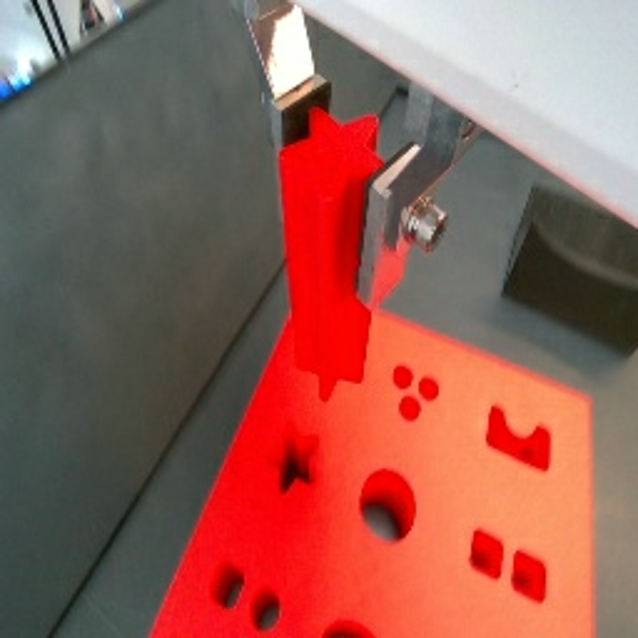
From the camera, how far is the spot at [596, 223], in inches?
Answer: 15.9 in
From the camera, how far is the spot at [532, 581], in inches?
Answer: 9.4 in
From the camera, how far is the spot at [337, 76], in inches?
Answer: 18.9 in
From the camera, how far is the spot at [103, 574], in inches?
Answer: 10.9 in
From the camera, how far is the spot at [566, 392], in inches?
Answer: 11.3 in
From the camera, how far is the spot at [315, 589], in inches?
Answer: 9.0 in
